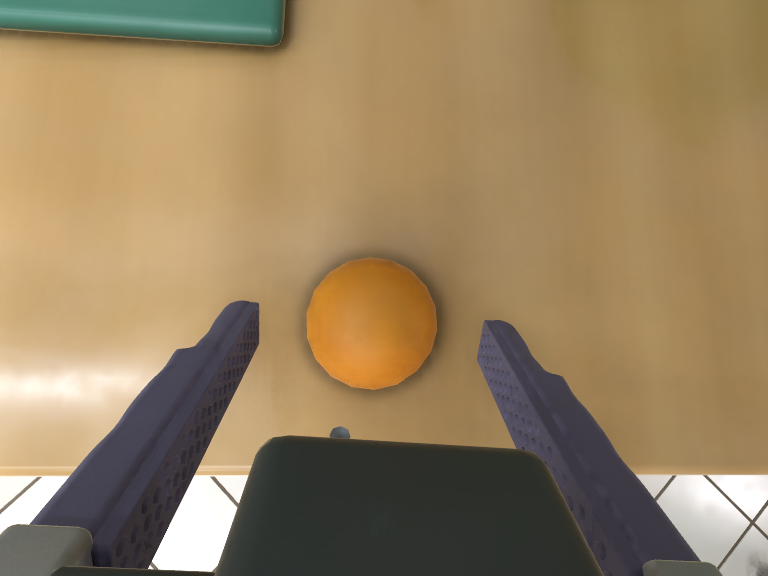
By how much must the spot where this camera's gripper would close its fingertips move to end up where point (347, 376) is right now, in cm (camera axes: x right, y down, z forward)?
(-1.1, 2.1, 2.4)

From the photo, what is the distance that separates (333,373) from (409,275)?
0.175ft

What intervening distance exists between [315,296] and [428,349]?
54 millimetres

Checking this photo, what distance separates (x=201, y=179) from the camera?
0.712 ft

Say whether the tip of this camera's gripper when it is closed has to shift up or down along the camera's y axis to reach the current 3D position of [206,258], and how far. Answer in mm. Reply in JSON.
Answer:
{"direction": "up", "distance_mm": 30}

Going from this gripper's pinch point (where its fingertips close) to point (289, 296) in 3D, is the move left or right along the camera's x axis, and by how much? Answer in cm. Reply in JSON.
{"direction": "left", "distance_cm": 3.9}

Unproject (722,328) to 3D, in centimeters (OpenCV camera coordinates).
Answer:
(16.5, 2.0, 22.3)

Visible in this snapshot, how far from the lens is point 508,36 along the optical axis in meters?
0.243

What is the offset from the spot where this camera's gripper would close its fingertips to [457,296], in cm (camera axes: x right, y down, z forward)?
(3.9, -1.2, 4.8)

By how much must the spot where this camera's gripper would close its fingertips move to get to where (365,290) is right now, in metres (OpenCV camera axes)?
(-0.003, -0.015, 0.016)

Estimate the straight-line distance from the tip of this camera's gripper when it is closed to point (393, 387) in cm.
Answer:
4.9

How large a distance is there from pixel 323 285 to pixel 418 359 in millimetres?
52

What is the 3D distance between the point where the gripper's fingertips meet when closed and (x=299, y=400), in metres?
0.059

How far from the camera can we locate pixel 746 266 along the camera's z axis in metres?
0.230

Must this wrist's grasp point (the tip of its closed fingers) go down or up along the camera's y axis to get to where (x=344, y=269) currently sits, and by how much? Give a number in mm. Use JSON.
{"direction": "up", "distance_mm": 24}

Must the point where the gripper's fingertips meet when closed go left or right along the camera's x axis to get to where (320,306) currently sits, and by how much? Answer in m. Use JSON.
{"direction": "left", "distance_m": 0.022}

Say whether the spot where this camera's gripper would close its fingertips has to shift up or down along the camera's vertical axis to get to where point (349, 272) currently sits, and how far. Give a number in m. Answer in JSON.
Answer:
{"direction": "up", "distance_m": 0.023}

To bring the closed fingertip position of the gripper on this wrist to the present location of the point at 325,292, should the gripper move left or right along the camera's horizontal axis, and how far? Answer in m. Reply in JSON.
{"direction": "left", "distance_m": 0.020}

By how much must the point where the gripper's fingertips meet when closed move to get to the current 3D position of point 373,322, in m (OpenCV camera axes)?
(0.001, -0.002, 0.013)

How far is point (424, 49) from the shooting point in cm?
23.8
